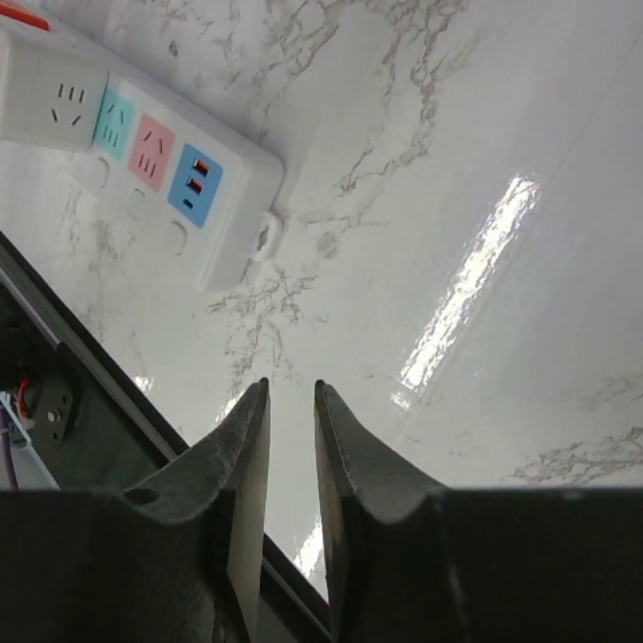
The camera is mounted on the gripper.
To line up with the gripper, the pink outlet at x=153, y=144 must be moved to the right in this image.
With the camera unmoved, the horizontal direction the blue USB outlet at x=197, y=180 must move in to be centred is right.
